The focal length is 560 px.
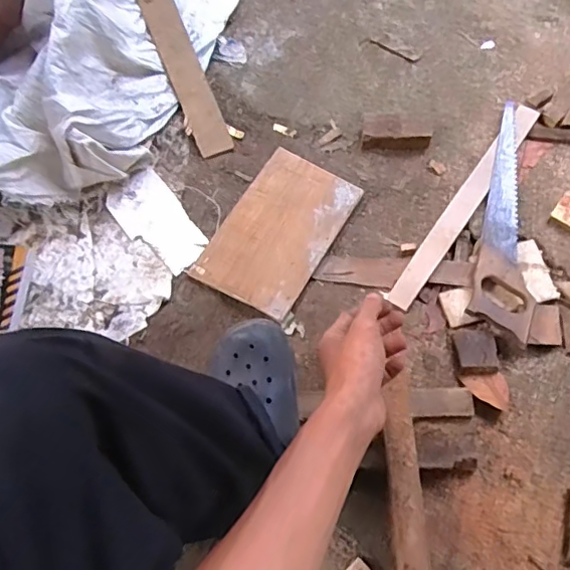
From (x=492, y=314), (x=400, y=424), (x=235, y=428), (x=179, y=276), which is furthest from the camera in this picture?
(x=179, y=276)

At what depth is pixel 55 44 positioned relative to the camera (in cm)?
86.6

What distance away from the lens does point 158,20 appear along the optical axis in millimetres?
1081

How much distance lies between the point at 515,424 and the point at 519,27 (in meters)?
0.751

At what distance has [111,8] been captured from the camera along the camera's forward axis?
1053mm

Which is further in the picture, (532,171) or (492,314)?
(532,171)

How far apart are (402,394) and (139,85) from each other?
71.2 cm

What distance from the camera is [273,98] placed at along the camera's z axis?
102.8 centimetres

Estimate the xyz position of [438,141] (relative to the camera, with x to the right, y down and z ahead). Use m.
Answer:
(0.268, -0.251, 0.960)

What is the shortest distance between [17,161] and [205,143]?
0.300 metres

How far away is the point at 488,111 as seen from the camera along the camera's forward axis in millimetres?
976

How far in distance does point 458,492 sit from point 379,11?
0.887 metres

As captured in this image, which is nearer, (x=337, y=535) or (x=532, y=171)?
(x=337, y=535)

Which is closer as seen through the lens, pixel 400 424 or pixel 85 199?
pixel 400 424

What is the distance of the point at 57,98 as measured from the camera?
0.870m

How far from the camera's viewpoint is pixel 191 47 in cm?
106.5

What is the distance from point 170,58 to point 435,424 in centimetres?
79.3

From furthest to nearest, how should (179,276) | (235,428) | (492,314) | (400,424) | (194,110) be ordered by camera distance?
(194,110) > (179,276) > (492,314) > (400,424) > (235,428)

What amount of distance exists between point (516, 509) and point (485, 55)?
785 millimetres

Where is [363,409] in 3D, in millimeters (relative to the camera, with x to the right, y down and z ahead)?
(62, 98, 445)

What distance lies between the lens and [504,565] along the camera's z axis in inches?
28.15

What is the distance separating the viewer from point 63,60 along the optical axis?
2.882 ft

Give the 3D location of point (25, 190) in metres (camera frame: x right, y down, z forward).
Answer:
(-0.421, -0.155, 0.945)
